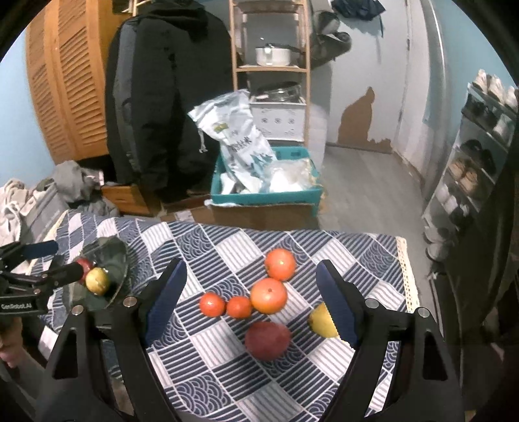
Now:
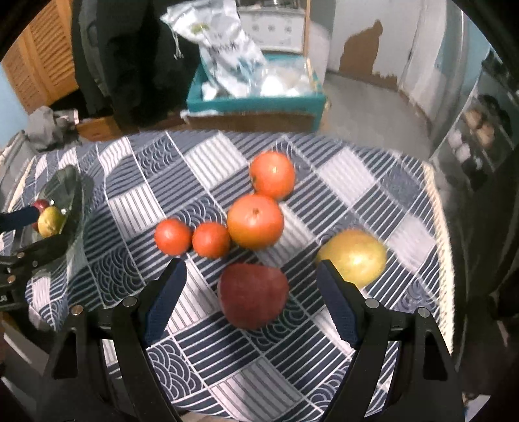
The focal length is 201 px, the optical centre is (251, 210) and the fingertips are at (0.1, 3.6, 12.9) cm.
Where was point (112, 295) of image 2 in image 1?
[161, 342]
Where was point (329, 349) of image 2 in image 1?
[320, 376]
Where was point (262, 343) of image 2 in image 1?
[273, 372]
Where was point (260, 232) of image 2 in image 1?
[272, 303]
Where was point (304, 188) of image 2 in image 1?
[302, 271]
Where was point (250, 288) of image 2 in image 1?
[267, 336]
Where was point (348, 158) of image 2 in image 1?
[335, 246]
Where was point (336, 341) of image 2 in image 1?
[326, 371]
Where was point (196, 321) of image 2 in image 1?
[228, 360]
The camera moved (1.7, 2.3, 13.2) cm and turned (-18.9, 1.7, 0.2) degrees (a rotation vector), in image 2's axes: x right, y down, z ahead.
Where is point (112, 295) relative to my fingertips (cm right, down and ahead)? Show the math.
In image 1: (161, 342)
Lens distortion: too large to triangulate
Depth ~ 20.6 cm
Right of the camera ~ -18.8 cm
Down from the camera ~ 11.6 cm
From the fingertips = (right, down, depth) - fingertips = (-18.8, 11.6, 20.6) - (0.1, 3.6, 12.9) = (-18.9, 8.0, 7.7) cm
If I closed now, would that point be between the fingertips? no
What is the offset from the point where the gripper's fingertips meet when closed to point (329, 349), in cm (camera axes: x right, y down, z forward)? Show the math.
In image 1: (320, 376)
Lens distortion: too large to triangulate
Depth ~ 18.0 cm
Right of the camera ~ 9.2 cm
Down from the camera ~ 16.3 cm
From the fingertips = (right, down, depth) - fingertips = (9.2, 16.3, 18.0) - (0.1, 3.6, 12.9) = (9.1, 12.7, 5.1) cm
If I closed now, would that point be between the fingertips? no
